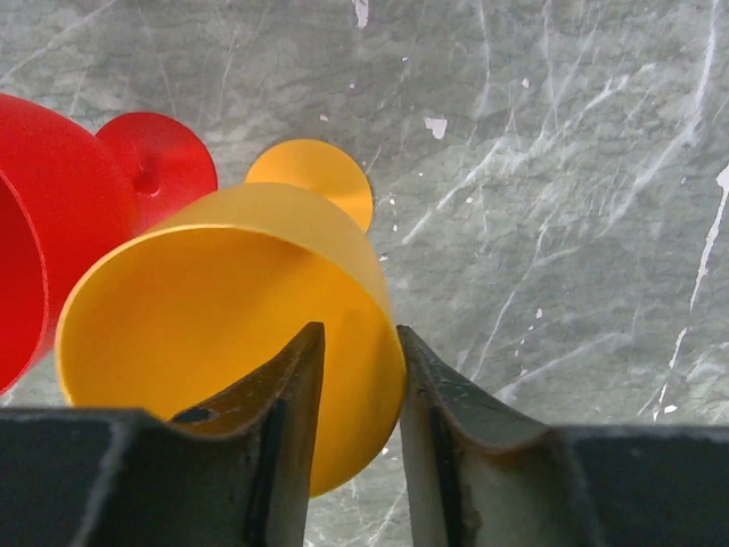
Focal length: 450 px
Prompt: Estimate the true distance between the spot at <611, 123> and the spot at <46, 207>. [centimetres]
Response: 27.1 centimetres

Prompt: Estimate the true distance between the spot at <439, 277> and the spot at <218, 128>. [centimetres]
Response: 15.6 centimetres

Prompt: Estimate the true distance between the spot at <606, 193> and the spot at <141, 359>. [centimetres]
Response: 25.9 centimetres

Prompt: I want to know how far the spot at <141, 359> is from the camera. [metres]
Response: 0.141 metres

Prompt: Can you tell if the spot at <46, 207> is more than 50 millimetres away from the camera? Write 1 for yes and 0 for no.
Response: 1

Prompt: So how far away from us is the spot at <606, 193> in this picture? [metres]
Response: 0.264 metres

